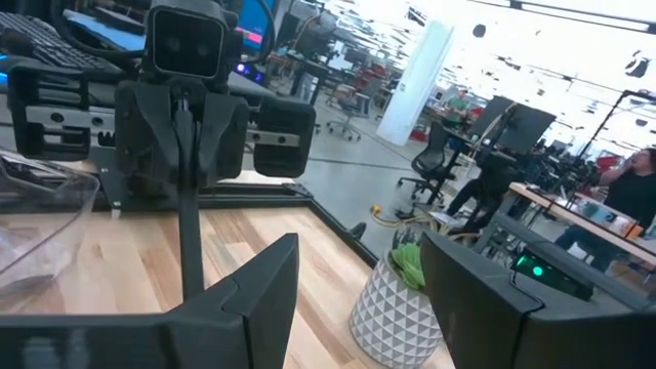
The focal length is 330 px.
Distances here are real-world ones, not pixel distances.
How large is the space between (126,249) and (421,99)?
226.11 inches

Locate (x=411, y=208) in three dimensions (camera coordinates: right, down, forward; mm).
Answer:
(958, 270, 3893)

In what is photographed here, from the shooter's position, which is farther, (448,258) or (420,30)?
(420,30)

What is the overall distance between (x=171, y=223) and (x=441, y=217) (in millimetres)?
3327

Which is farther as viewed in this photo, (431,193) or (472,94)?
(472,94)

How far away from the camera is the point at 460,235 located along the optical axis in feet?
11.221

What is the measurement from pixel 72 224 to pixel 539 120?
133.96 inches

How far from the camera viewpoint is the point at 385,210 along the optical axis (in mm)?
3520

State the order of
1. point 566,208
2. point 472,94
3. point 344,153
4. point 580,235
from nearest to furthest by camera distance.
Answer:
point 566,208 → point 580,235 → point 344,153 → point 472,94

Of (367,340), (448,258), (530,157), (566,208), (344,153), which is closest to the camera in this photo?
(448,258)

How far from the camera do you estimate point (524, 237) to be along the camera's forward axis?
2.699 meters

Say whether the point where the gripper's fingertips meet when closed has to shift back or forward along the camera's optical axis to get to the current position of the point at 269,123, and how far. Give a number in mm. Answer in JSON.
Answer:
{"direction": "forward", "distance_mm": 150}

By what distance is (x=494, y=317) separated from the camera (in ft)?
0.220

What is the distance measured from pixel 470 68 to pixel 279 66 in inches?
122.47

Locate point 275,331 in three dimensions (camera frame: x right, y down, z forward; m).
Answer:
(-0.012, 0.033, 0.075)

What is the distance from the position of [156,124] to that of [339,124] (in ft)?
18.792

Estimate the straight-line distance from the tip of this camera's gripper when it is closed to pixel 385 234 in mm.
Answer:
2956

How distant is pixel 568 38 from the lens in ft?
15.278

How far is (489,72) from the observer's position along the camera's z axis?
529.0 centimetres

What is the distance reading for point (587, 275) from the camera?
2379mm

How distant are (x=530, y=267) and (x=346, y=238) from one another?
2445 millimetres

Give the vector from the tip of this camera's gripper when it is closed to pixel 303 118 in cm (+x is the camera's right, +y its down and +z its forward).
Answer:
(-3.1, -7.2, 15.5)

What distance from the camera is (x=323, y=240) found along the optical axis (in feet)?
2.341

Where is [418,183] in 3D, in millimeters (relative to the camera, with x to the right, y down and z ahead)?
(1193, -20, 4454)

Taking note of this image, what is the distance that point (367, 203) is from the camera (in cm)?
349.7

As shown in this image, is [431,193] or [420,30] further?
[420,30]

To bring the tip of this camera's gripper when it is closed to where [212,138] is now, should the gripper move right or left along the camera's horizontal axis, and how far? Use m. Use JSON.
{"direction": "left", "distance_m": 0.079}
